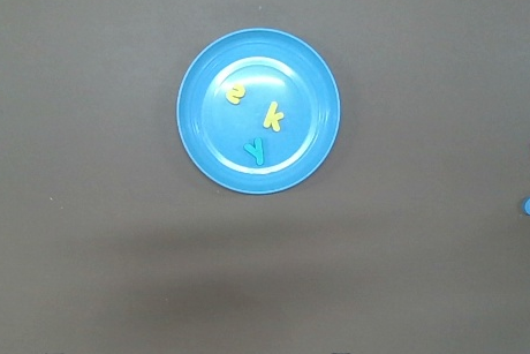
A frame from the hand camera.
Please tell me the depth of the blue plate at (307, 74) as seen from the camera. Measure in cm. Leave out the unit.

54.4

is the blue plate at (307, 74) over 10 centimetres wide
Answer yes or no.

Yes

